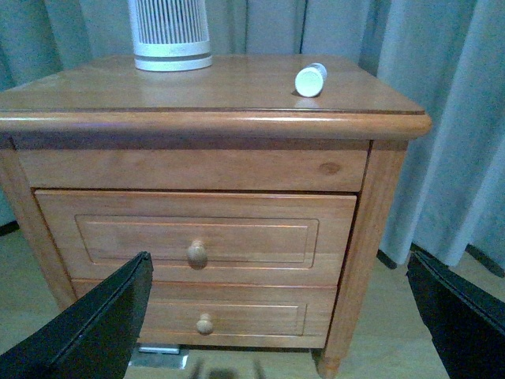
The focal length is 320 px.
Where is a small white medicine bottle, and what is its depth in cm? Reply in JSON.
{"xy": [309, 80], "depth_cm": 33.3}
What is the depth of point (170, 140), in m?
0.324
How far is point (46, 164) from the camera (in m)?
0.347
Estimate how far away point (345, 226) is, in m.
0.380
